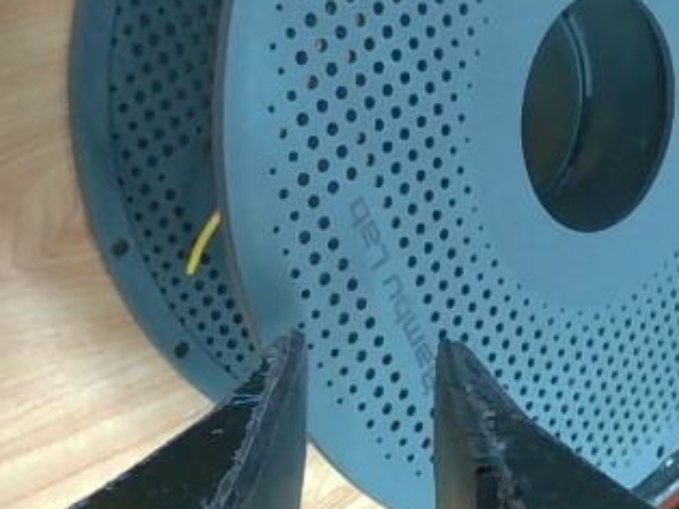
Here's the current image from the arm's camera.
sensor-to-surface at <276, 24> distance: 15.1 centimeters
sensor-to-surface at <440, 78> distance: 17.3 centimeters
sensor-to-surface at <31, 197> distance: 20.0 centimeters
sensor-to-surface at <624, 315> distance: 22.1 centimeters
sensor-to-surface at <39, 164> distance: 20.0 centimeters
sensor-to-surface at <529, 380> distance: 20.4 centimeters
